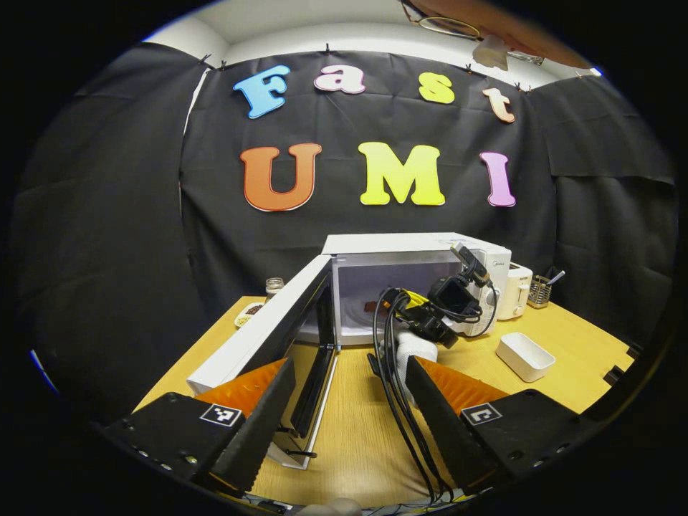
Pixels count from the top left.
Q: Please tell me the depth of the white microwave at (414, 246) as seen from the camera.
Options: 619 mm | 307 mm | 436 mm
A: 436 mm
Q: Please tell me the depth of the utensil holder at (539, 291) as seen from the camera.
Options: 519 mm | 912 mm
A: 519 mm
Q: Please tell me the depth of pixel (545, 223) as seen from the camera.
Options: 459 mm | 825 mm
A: 825 mm
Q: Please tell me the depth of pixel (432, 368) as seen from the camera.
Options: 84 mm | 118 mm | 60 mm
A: 118 mm
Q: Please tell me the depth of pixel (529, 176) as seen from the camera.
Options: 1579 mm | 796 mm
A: 796 mm
